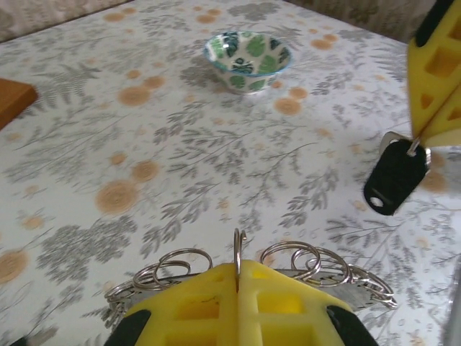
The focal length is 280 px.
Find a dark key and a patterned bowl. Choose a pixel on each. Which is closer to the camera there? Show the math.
Dark key: pixel (395, 176), depth ≈ 13.2 cm
Patterned bowl: pixel (247, 58), depth ≈ 44.2 cm
Depths: 13.2 < 44.2
Answer: dark key
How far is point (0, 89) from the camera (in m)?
0.359
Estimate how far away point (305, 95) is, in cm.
42.6
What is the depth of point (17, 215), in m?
0.270
